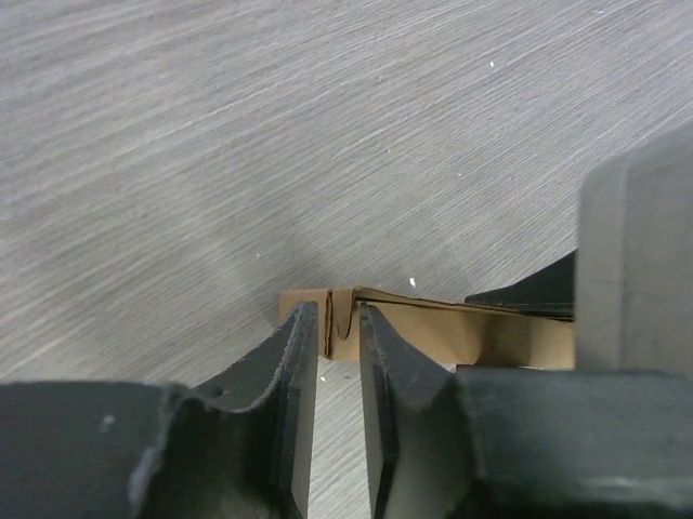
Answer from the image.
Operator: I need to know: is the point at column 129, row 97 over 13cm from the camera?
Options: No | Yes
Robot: Yes
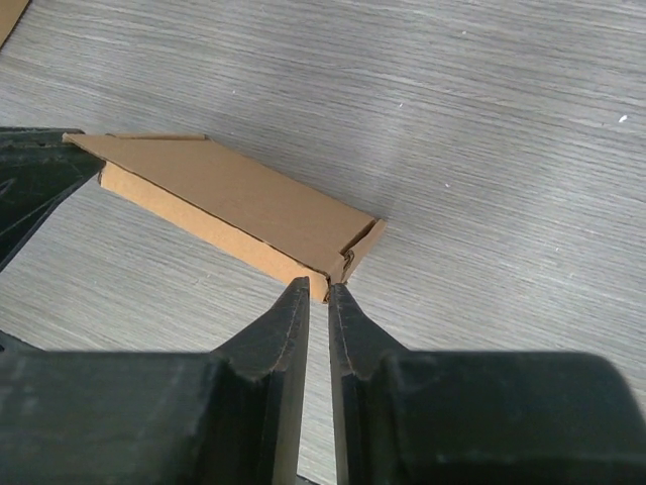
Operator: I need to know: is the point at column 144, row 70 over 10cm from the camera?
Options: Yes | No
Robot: Yes
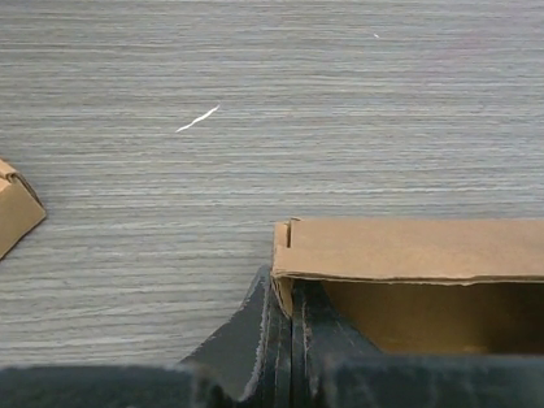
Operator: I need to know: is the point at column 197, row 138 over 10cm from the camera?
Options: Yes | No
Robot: Yes
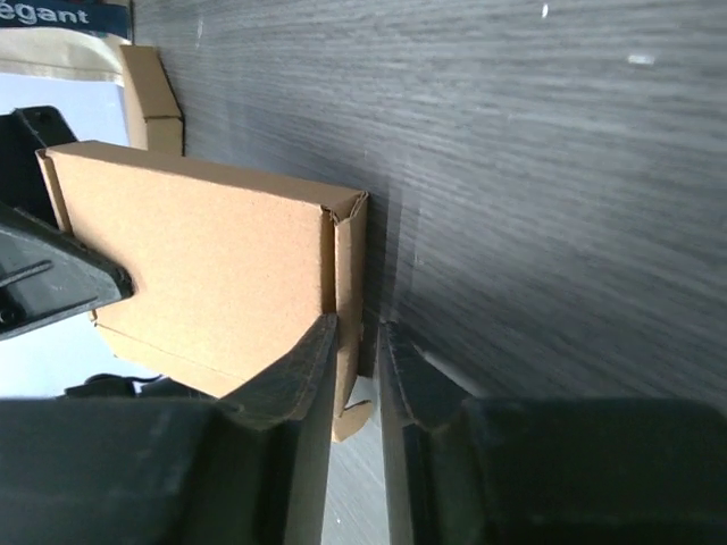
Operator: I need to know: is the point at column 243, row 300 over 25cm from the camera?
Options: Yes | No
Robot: No
